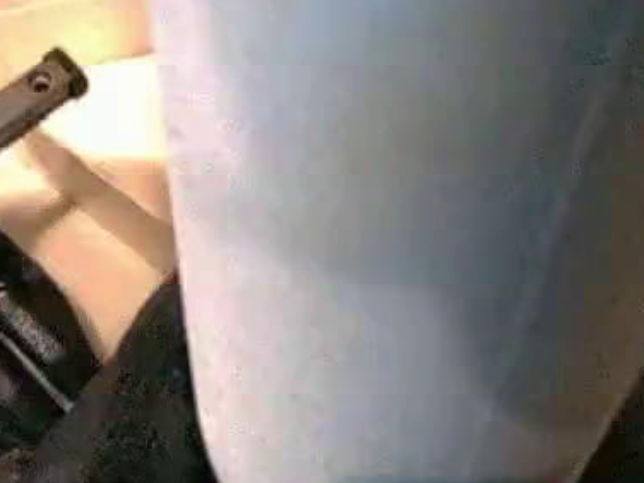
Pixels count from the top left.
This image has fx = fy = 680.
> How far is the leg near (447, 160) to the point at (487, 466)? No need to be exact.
Around 3 centimeters.
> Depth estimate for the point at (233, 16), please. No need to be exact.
Around 4 centimeters.
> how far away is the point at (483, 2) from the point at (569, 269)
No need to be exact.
Around 2 centimeters.
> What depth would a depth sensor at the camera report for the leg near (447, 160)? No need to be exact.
Around 4 centimeters.
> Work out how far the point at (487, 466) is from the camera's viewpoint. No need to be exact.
Around 6 centimeters.
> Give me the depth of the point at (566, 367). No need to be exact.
Around 5 centimeters.
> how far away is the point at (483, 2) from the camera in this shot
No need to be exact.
Around 4 centimeters.
